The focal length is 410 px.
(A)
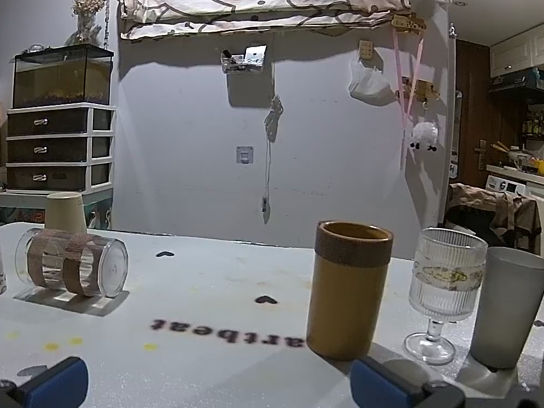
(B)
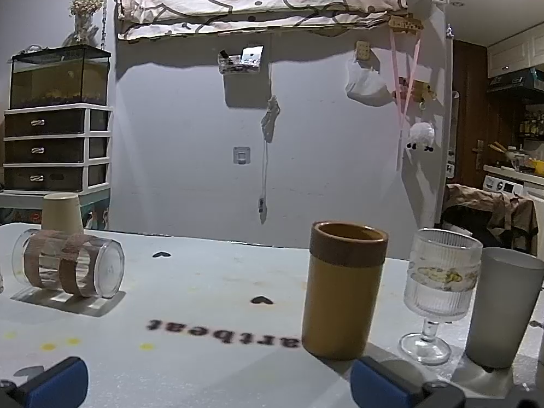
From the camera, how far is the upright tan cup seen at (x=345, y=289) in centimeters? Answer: approx. 34.7 cm
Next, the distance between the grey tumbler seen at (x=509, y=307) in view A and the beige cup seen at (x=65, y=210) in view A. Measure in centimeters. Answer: approx. 57.1 cm
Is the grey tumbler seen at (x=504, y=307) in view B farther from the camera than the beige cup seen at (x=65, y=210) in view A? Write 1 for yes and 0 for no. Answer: 0
